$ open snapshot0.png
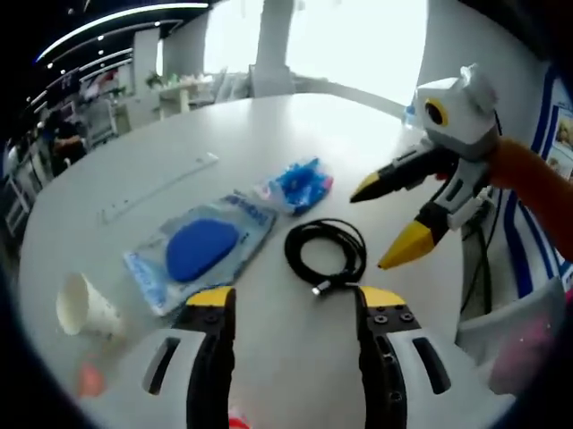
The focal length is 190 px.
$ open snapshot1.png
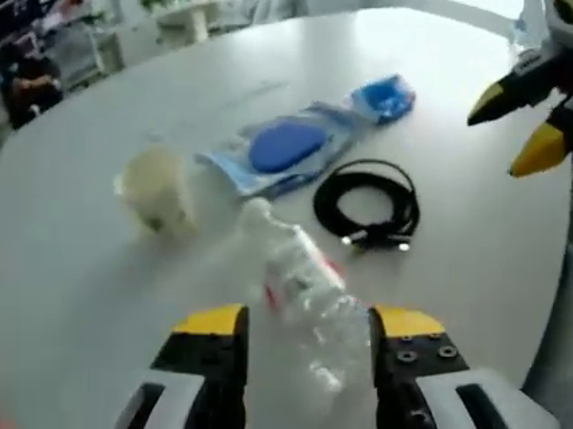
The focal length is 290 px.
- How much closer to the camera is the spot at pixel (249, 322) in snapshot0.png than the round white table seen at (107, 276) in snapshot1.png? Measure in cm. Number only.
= 8.2
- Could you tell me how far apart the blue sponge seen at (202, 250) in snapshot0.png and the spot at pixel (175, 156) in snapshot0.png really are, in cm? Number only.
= 32.6
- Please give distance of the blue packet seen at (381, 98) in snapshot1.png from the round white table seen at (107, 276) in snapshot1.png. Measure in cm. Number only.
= 47.1
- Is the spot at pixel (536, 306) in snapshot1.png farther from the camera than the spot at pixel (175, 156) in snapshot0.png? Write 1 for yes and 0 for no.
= 0
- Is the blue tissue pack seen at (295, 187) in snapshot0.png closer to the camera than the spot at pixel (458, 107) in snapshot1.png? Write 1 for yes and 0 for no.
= 1
